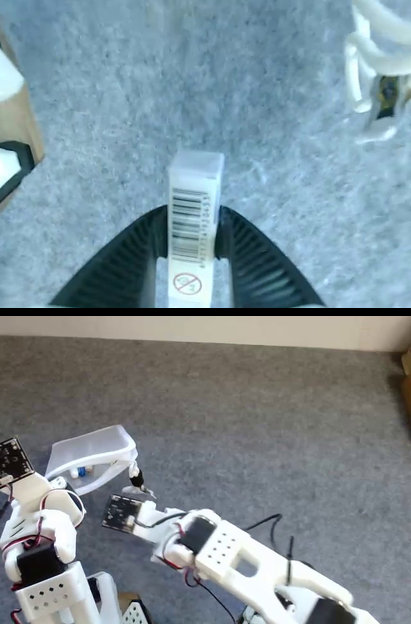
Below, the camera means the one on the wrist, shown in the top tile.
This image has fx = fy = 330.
### How far is it from pixel <61, 49> over to the small white stationery box near <196, 195> in centimeters?
10.8

### How far is it from pixel <242, 287> over to pixel <83, 88> in centimeters?
12.5

### How far is it from pixel <231, 254> over to pixel <20, 175> in centimeters?
11.7

### How far is it from pixel <343, 175> over to pixel <65, 46> in centimeters?
16.1

### Camera distance of the small white stationery box near <196, 195> in centimeters?
10.9

### What's nearer the camera in this picture, pixel <83, 88> or pixel <231, 254>?
pixel <231, 254>

